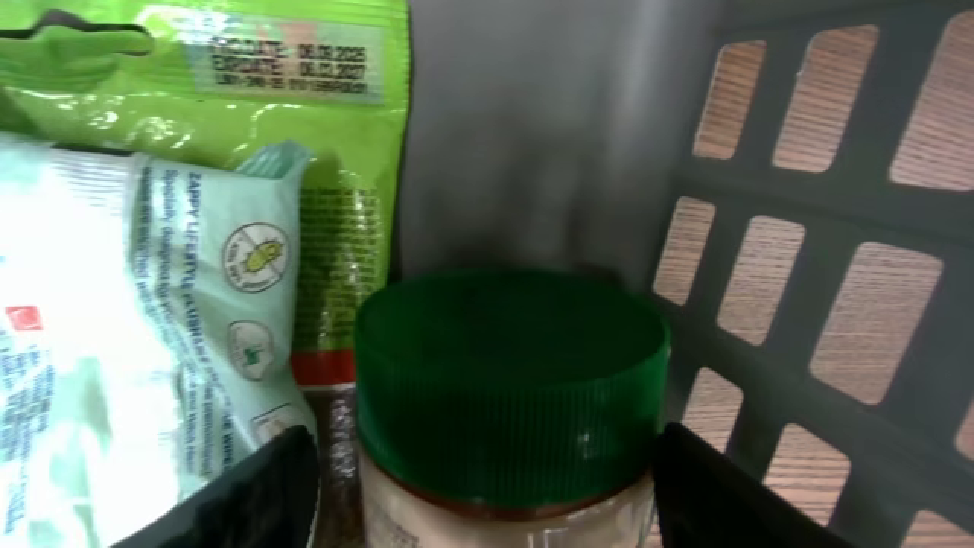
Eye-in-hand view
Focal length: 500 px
the pale blue packet side relative to gripper (left/right) ... left
tool tip to the green pouch at pixel 187,81 along axis (cm) ... 4.1
jaw alignment to the round green lid (cm) ... right: 0.5 and up: 2.5
the green pouch at pixel 187,81 L/R ... left
Gripper-view vertical move to the pale blue packet ... up
